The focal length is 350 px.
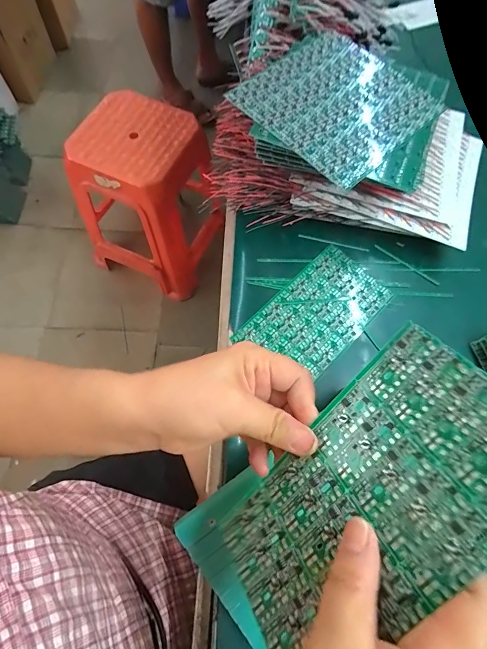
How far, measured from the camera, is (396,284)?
0.45 meters

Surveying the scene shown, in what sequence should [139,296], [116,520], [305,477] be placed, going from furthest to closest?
[139,296]
[116,520]
[305,477]

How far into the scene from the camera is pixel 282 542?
0.21m

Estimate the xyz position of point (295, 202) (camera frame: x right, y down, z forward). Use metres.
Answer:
(0.067, -0.156, 0.447)

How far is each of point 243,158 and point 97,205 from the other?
0.92m

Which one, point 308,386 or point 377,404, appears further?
point 308,386

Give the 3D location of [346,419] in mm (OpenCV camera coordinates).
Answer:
(62, 57, 210)

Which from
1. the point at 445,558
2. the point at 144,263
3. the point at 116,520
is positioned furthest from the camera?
the point at 144,263

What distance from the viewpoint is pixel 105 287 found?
1.49m

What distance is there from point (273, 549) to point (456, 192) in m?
0.48

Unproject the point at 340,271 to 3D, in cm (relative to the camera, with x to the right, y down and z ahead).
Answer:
(12.4, -6.8, 44.9)

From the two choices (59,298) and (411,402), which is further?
(59,298)

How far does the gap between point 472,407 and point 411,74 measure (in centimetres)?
47.9

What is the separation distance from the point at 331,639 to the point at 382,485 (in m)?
0.07

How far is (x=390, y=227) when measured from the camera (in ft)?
1.46

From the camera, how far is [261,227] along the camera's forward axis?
1.533ft

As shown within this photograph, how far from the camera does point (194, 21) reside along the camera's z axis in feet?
4.95

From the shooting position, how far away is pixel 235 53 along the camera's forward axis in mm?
594

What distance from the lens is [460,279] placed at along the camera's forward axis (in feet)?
1.50

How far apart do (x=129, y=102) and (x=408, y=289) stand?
36.18 inches

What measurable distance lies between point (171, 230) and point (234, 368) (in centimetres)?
87.1

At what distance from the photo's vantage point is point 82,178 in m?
0.95

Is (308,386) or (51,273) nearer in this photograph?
(308,386)
